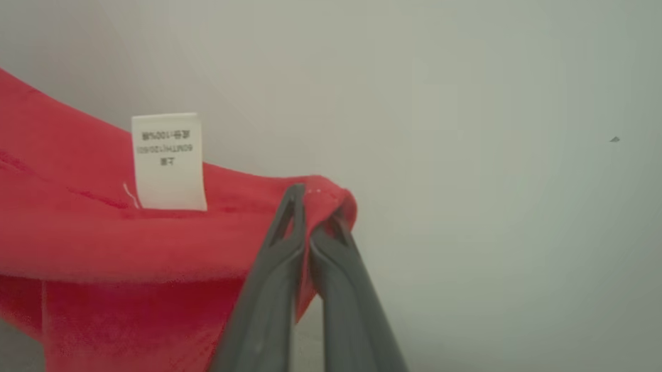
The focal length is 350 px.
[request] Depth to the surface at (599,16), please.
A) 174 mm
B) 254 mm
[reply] B
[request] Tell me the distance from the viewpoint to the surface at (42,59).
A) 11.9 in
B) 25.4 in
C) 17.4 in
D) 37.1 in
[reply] A
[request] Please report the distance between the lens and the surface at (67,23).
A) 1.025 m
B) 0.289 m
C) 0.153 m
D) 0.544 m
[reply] B
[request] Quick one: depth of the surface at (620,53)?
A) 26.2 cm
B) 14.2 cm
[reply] A
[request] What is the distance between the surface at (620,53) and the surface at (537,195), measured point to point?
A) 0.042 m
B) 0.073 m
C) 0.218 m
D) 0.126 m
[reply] D
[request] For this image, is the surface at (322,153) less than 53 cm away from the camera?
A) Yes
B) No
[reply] A
